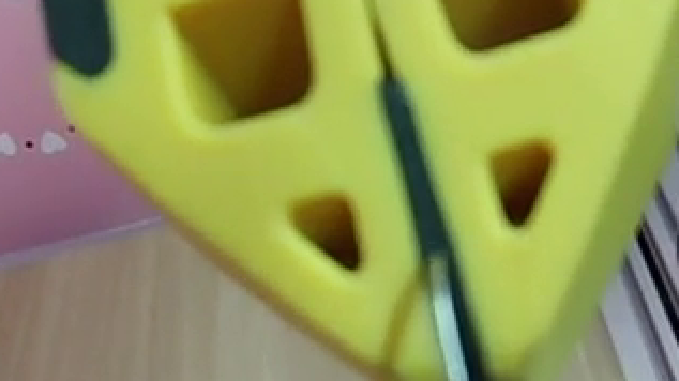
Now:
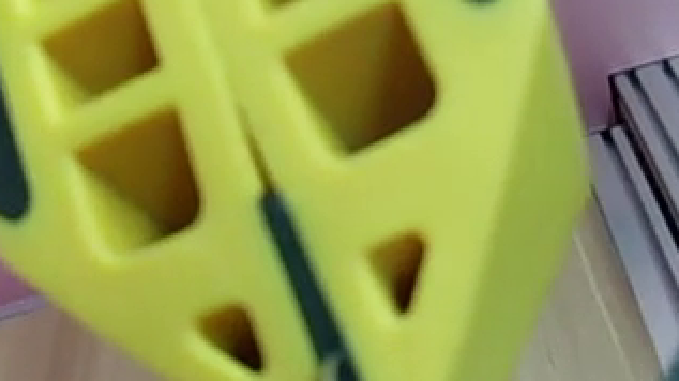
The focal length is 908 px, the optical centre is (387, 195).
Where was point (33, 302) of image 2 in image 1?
out of view
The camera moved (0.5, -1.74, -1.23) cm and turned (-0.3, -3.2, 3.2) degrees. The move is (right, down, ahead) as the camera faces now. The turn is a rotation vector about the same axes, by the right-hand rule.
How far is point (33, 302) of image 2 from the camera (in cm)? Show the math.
Match in image 1: out of view, so can't triangulate
Estimated depth ≈ 82.4 cm
